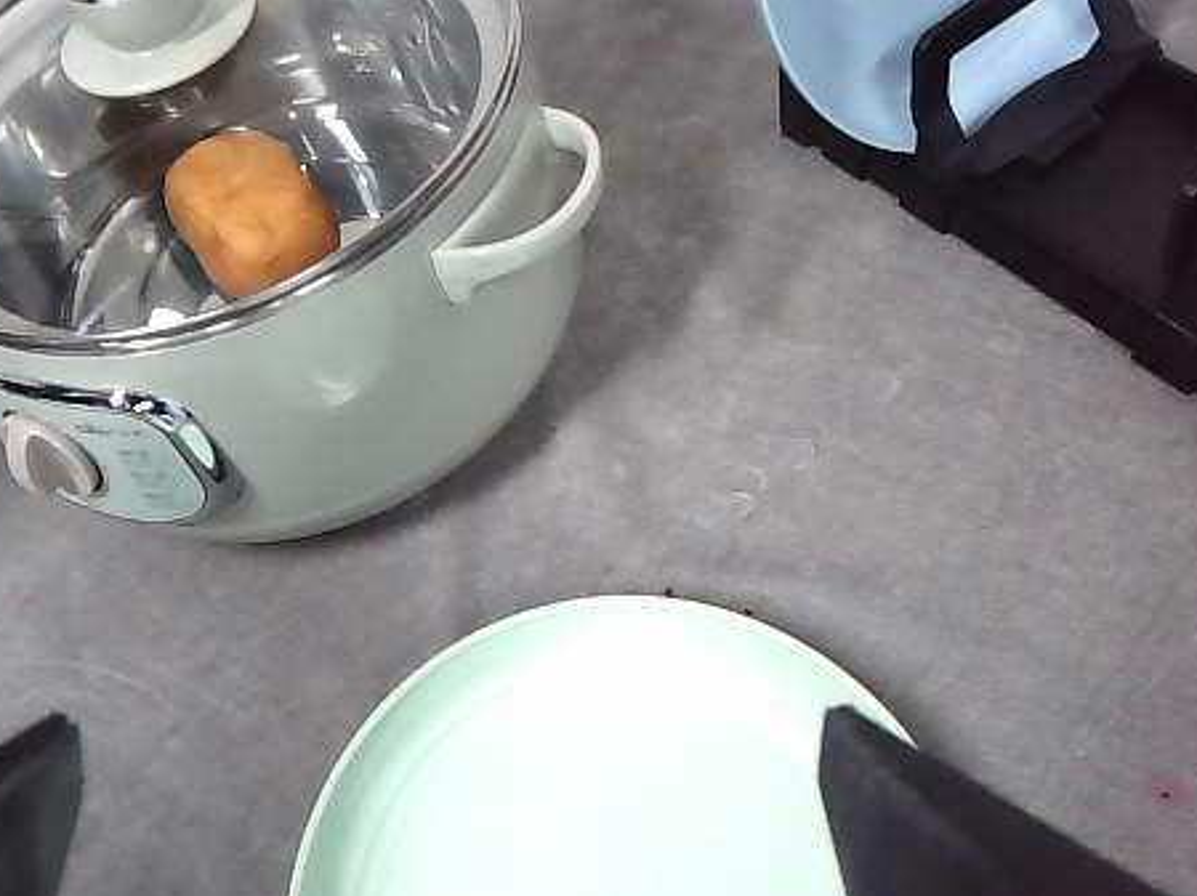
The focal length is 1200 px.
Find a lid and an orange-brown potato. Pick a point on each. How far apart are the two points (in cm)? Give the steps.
Lid: pixel (336, 19), depth ≈ 50.8 cm
Orange-brown potato: pixel (248, 211), depth ≈ 45.4 cm
Difference across the image ≈ 9.6 cm
Depth difference = 50.8 − 45.4 = 5.4 cm
Straight-line distance = √(difference across the image² + depth difference²) = √(9.6² + 5.4²) = 11.0 cm
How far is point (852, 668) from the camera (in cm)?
39.7
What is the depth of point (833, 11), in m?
0.467
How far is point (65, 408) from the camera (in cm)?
39.5
